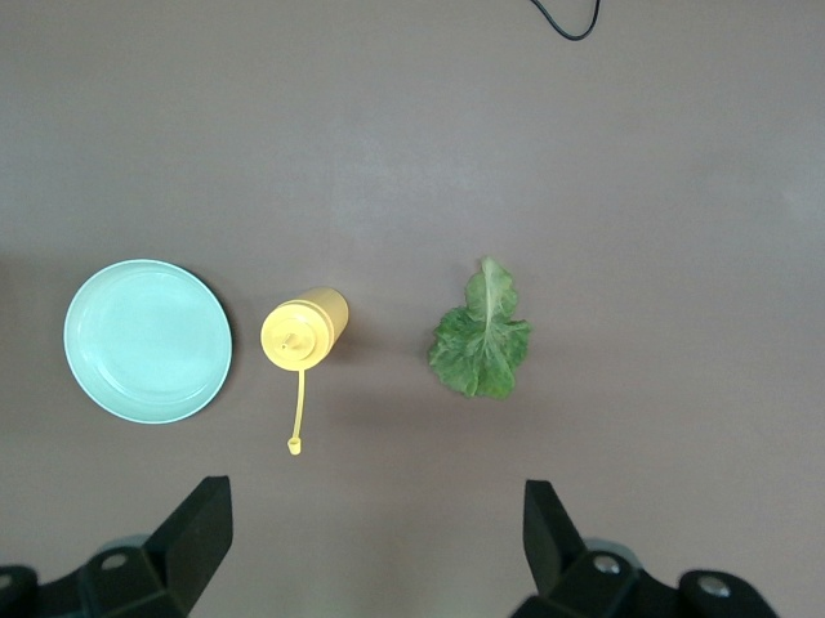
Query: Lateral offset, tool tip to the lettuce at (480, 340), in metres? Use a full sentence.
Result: The side-to-side move that centers the gripper on the lettuce at (480, 340) is 0.091 metres right.
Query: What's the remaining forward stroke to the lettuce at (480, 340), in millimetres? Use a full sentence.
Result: The gripper's remaining advance to be level with the lettuce at (480, 340) is 428 millimetres.
